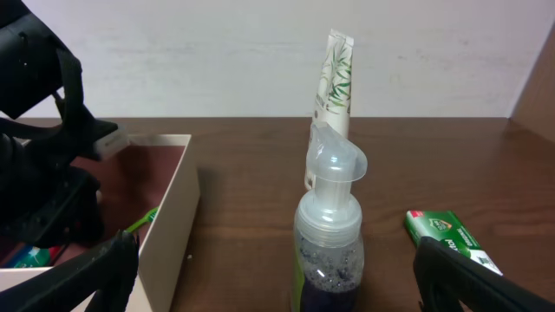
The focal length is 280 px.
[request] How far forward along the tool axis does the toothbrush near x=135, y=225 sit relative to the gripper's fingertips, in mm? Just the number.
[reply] 190
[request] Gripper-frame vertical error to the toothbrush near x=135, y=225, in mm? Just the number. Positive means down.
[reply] 140
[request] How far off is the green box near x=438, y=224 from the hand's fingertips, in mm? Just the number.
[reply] 274
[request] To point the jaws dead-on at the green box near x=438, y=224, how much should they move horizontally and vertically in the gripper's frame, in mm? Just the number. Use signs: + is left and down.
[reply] [-175, 122]
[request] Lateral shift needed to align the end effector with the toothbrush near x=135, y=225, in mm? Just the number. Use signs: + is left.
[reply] 164
